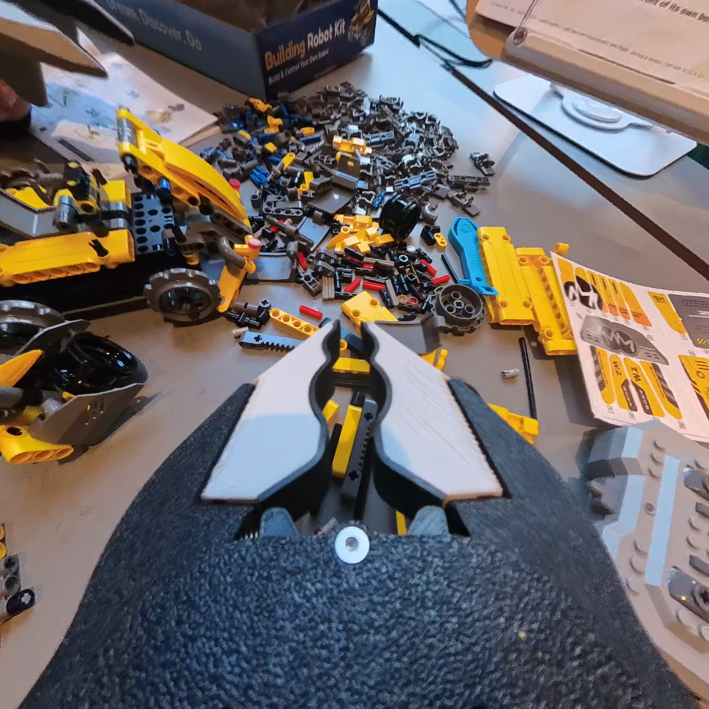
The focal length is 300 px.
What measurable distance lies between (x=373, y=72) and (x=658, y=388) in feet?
1.558

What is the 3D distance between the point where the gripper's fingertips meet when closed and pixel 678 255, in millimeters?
330

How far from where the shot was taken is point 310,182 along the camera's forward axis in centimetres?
23.8

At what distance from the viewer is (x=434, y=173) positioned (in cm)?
26.5

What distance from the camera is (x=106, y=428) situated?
152 mm

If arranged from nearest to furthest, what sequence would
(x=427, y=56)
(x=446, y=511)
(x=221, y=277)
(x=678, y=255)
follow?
(x=446, y=511) < (x=221, y=277) < (x=678, y=255) < (x=427, y=56)

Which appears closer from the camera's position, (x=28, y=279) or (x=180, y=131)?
(x=28, y=279)

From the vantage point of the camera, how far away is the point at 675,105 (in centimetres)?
25.5

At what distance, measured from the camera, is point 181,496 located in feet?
0.206

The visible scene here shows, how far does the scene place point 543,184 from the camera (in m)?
0.307

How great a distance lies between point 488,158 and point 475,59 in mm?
261

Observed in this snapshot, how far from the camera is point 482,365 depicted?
0.653ft

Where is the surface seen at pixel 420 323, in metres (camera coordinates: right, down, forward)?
(0.043, -0.021, 0.196)

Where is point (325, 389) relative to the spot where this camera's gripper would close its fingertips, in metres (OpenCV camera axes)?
(-0.010, 0.026, -0.050)

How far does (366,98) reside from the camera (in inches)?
13.99

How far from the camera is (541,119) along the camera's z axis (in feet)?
1.193

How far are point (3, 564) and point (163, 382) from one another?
3.72 inches

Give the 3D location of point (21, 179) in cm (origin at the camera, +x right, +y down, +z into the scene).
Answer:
(-21.4, -11.2, 19.1)

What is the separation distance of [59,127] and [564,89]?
1.910 ft

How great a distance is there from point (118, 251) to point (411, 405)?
0.601ft

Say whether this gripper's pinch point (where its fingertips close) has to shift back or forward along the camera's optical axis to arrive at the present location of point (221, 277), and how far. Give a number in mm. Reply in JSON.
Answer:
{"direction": "forward", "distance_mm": 51}

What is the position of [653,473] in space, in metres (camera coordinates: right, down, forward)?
(0.140, 0.056, 0.140)

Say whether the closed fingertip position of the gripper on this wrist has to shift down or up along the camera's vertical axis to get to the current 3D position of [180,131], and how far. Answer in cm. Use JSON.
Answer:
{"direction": "up", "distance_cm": 19.8}

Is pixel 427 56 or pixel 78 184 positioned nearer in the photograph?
pixel 78 184

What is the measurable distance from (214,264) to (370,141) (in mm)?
206

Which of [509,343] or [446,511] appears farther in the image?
[509,343]

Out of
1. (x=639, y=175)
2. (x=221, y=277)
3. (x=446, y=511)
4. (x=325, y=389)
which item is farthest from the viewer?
(x=639, y=175)
